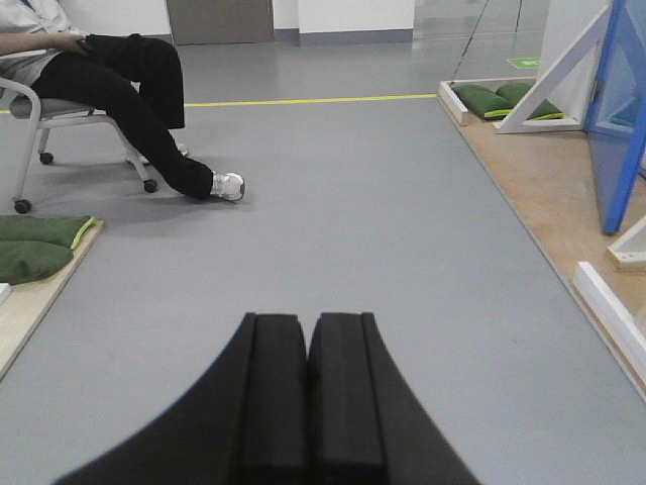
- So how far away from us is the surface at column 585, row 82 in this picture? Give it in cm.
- Around 234.2 cm.
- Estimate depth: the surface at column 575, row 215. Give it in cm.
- Around 177.0 cm.
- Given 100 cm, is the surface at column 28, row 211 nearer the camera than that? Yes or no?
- No.
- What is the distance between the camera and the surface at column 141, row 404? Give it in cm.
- Around 118.3 cm.
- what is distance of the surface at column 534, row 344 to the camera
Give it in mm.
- Around 1290 mm.
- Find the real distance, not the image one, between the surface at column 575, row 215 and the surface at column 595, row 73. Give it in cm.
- Around 89.2 cm.
